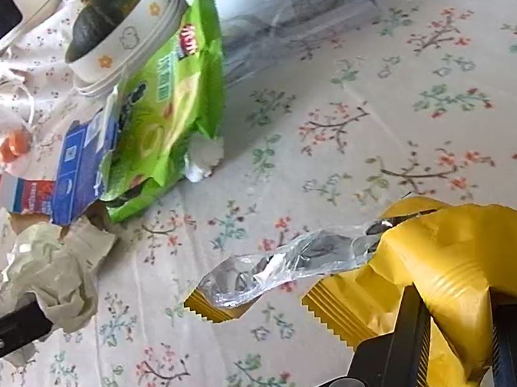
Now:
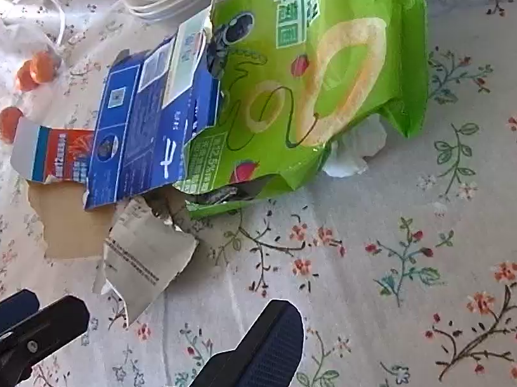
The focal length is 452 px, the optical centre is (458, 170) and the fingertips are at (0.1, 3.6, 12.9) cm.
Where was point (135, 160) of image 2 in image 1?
[81, 192]
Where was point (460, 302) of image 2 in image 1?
[254, 246]
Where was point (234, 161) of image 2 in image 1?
[132, 176]
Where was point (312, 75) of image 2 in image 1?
[172, 115]
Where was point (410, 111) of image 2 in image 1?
[212, 124]
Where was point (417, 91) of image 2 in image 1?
[215, 111]
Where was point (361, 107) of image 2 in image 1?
[183, 125]
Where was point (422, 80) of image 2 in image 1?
[218, 104]
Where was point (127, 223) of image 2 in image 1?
[74, 231]
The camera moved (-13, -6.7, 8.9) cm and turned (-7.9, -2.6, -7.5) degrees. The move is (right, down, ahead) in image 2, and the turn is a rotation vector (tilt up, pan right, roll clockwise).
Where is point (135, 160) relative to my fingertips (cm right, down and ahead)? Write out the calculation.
In image 1: (81, 192)
Lens distortion: too large to triangulate
Estimated depth ≈ 24.5 cm
Right of the camera ≈ -21.5 cm
Down from the camera ≈ -0.6 cm
Offset = (right, down, depth) − fingertips = (-21.5, -0.6, 24.5) − (0.1, 3.6, 12.9) = (-21.6, -4.2, 11.6) cm
Between the fingers? no
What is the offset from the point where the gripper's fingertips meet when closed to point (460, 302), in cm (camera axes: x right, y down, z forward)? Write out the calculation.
In image 1: (254, 246)
Lens distortion: too large to triangulate
Estimated depth ≈ 20.3 cm
Right of the camera ≈ 0.1 cm
Down from the camera ≈ 6.1 cm
Offset = (right, down, depth) − fingertips = (0.1, 6.1, 20.3) − (0.1, 3.6, 12.9) = (0.0, 2.5, 7.4) cm
Between the fingers? no
